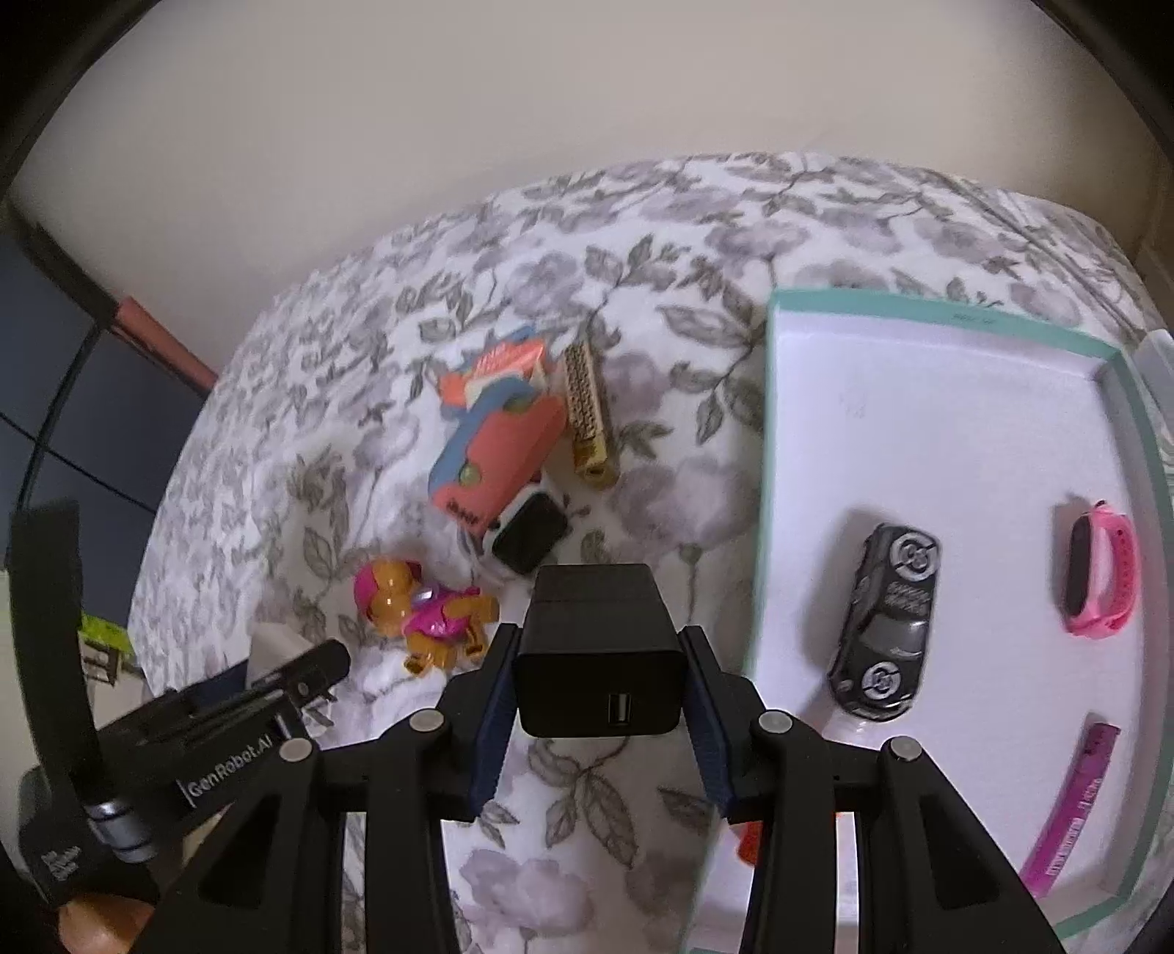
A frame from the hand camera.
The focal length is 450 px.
Side to side, the width of the black boxy plastic wall charger at (596, 653) is about 3.7 cm.
In the depth comparison of the black boxy plastic wall charger at (596, 653) and the black toy car at (888, 624), the closer one is the black boxy plastic wall charger.
